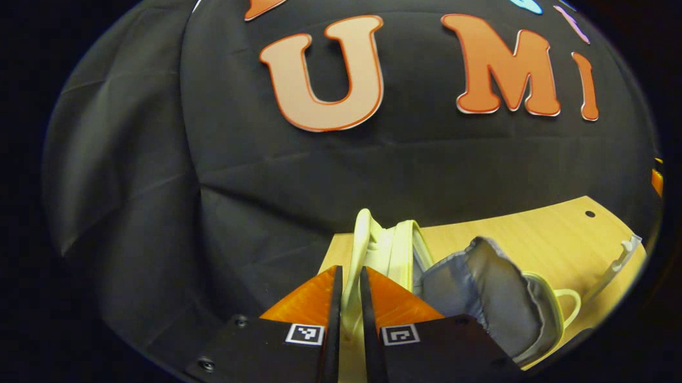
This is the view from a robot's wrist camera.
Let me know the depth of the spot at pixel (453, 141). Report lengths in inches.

16.9 in

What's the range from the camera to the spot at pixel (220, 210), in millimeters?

573 mm

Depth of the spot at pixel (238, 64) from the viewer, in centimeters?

37.8 cm

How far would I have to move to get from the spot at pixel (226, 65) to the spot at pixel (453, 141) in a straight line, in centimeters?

61.4 cm

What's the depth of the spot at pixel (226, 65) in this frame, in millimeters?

379 mm

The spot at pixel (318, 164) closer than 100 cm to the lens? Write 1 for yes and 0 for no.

1

